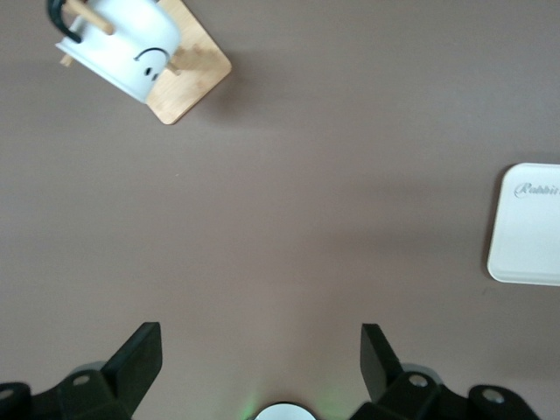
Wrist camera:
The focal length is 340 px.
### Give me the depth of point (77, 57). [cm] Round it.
32

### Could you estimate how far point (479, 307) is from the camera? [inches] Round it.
26

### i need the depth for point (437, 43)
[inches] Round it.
22

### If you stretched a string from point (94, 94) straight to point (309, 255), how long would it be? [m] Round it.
0.50

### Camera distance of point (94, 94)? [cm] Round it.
62

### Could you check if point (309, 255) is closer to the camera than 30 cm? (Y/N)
N

